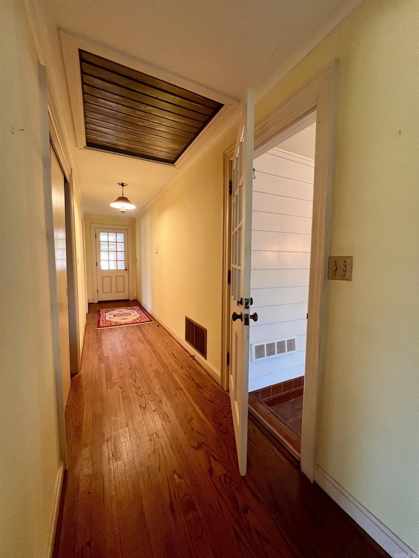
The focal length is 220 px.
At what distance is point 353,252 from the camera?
1.02m

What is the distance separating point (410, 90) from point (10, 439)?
1.71m

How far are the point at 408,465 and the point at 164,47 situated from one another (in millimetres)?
2292

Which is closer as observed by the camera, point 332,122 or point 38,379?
point 38,379

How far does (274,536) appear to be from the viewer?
3.23 feet

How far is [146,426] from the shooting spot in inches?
63.9

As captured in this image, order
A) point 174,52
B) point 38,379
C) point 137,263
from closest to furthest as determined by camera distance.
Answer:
point 38,379 → point 174,52 → point 137,263

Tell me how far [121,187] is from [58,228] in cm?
216

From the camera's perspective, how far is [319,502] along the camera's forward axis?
1118mm

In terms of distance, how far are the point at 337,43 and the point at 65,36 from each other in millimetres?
1386

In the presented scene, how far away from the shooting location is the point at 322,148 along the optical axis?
1109mm

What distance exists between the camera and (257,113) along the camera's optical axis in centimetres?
159

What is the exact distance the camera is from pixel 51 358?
3.78 feet

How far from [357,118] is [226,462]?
194 centimetres

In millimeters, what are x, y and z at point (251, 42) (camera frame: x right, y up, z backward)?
(225, 1281, -1196)

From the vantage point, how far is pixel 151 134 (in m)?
2.13

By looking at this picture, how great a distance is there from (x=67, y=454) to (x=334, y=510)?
5.01 ft

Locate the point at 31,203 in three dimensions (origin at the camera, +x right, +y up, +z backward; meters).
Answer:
(-0.73, 0.31, -0.90)

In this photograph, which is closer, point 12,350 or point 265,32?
point 12,350

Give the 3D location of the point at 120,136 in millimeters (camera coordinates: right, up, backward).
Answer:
(-881, 1406, -2182)

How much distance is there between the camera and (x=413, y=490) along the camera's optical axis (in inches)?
33.1

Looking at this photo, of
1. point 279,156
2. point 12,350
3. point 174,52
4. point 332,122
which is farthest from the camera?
point 279,156

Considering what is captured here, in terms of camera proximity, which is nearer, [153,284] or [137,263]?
[153,284]
